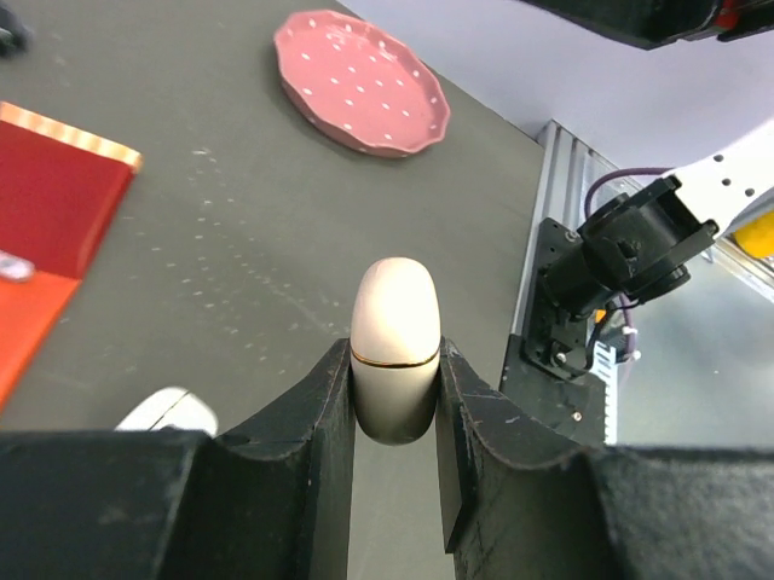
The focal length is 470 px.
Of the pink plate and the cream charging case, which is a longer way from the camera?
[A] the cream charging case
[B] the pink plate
[B]
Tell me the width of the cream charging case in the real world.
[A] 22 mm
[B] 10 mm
[A]
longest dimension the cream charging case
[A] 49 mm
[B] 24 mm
[A]
